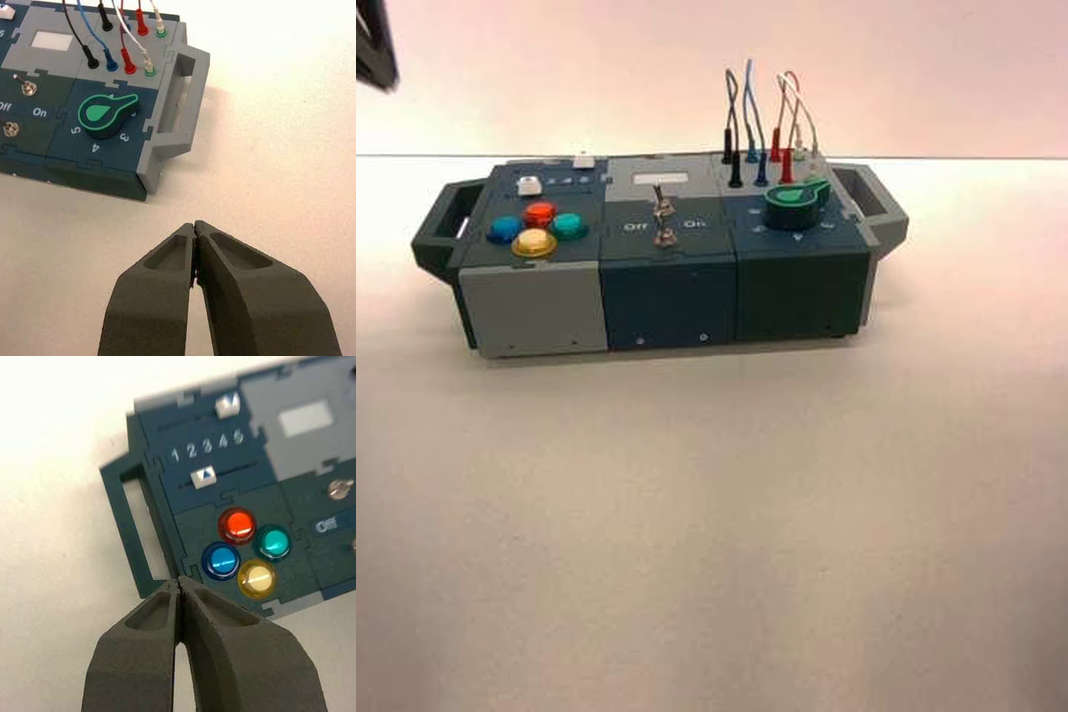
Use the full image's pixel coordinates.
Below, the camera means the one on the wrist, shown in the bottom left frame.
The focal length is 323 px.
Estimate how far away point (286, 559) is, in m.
0.27
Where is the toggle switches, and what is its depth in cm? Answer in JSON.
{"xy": [339, 489], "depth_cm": 28.3}
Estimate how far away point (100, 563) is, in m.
0.35
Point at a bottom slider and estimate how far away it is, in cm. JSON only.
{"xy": [205, 477], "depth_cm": 26.5}
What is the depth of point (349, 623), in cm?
35.2
